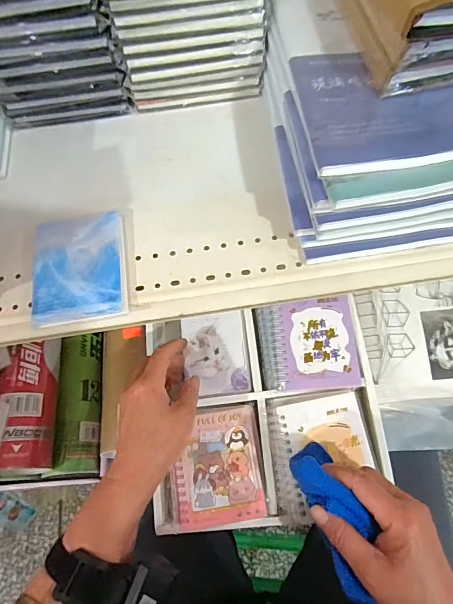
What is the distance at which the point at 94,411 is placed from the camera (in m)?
0.498

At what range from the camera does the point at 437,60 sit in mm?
281

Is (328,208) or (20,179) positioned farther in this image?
(20,179)

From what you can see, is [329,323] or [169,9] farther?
[329,323]

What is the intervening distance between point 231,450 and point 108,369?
183 millimetres

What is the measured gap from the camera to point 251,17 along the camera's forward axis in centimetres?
36.1

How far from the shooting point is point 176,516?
40.1cm

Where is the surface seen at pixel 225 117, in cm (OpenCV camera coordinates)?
(0.0, -18.7, 41.7)

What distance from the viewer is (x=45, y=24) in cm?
34.9

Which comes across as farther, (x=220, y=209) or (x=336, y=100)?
(x=220, y=209)

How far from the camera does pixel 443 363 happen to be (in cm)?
47.4

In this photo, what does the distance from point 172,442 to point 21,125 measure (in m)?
0.354

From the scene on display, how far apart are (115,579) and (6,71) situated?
1.471 ft

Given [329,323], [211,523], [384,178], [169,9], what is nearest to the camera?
[384,178]

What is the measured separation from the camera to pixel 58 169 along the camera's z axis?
1.335 ft

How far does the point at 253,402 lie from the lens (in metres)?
0.443

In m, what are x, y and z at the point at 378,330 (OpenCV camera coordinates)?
(0.188, 0.036, 0.491)

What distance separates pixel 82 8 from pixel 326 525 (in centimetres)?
46.2

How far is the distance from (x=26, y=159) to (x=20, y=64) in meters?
0.082

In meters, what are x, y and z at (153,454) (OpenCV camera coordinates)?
(-0.062, 0.132, 0.342)

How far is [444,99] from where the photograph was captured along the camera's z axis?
0.301m

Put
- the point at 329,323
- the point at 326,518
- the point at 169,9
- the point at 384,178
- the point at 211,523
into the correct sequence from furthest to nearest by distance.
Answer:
the point at 329,323 > the point at 211,523 > the point at 169,9 > the point at 326,518 > the point at 384,178

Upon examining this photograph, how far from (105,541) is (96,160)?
0.343 meters
